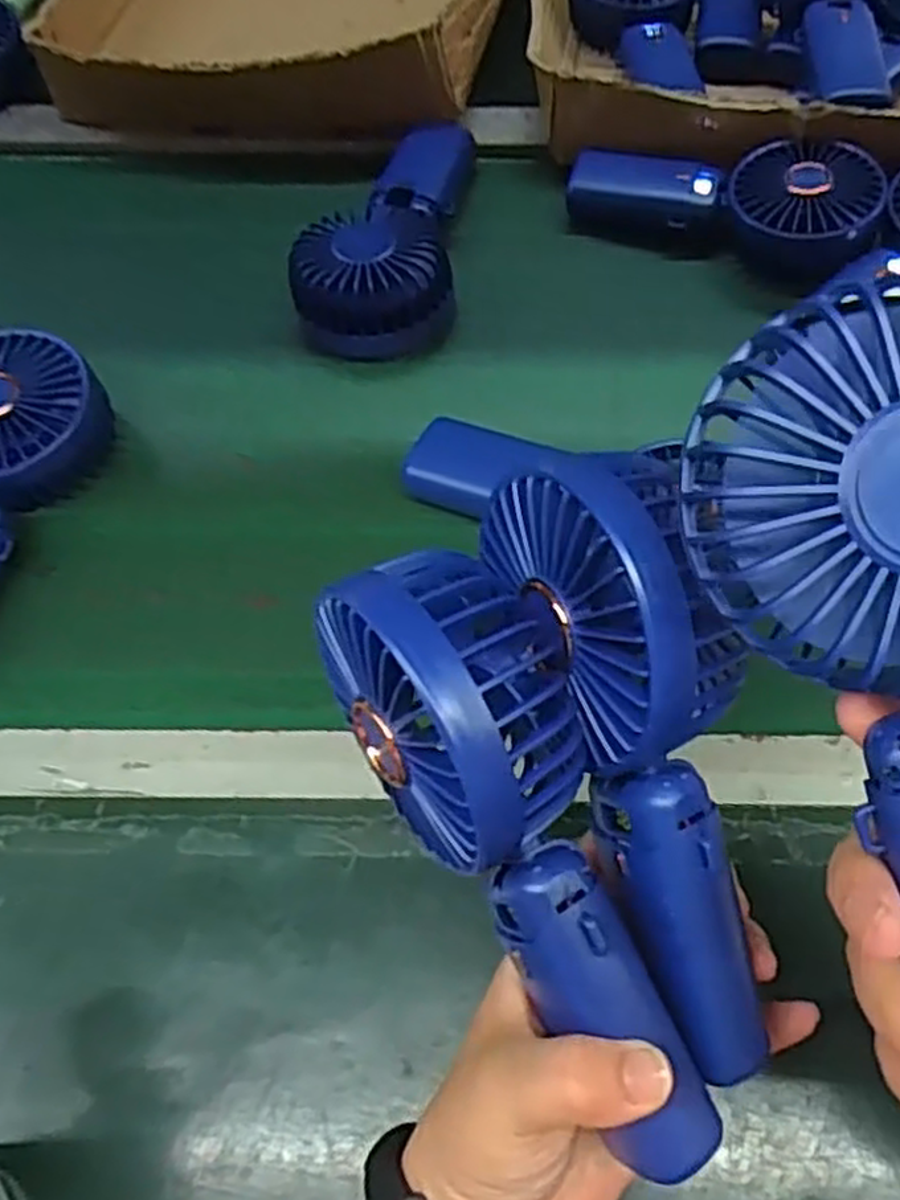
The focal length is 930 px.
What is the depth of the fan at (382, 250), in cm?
54.8
